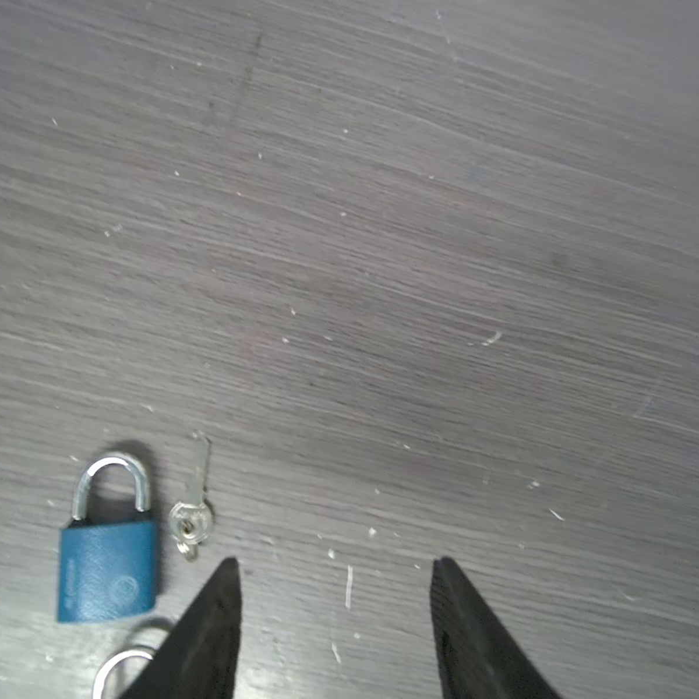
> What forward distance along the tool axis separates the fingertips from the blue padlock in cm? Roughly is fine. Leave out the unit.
5
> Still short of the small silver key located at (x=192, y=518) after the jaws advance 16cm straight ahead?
nope
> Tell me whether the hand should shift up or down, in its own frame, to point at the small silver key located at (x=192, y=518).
down
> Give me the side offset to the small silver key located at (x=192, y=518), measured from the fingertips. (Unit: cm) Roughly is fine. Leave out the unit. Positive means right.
-7
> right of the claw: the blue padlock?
nope
